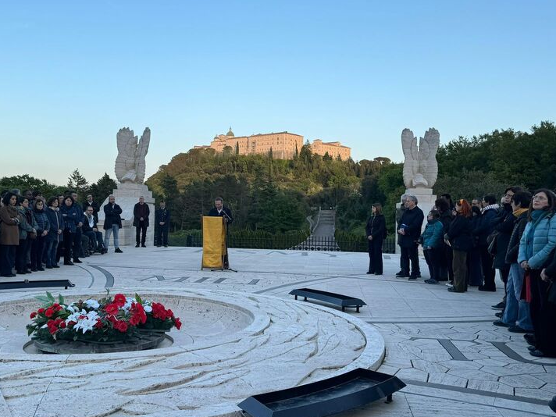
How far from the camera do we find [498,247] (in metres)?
7.71

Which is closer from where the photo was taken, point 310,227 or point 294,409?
point 294,409

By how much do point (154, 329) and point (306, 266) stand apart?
26.7 feet

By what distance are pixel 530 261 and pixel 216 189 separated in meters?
47.2

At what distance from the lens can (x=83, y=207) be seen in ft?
48.4

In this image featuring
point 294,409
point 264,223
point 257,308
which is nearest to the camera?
point 294,409

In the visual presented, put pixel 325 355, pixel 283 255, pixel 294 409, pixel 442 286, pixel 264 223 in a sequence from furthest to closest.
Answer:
pixel 264 223, pixel 283 255, pixel 442 286, pixel 325 355, pixel 294 409

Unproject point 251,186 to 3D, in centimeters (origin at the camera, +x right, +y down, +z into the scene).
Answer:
(-326, -274, 6318)

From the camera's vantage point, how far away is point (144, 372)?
3.69 metres

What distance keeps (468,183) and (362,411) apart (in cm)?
3712

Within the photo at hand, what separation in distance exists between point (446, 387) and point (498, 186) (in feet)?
116

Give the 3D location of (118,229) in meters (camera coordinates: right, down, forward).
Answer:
(-5.10, 0.66, 16.16)

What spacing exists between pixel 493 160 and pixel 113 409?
5492cm

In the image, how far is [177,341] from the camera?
529cm

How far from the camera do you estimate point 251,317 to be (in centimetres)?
591

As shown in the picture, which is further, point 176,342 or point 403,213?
point 403,213

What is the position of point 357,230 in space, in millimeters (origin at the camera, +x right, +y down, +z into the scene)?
(7977, 2255, 51997)

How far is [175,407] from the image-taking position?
10.5 feet

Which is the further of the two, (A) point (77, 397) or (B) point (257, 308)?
(B) point (257, 308)

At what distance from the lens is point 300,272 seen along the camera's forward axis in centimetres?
1170

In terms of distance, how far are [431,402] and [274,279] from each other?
21.7 feet

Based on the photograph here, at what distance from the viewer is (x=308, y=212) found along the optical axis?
73701 mm

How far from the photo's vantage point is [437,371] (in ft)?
14.6
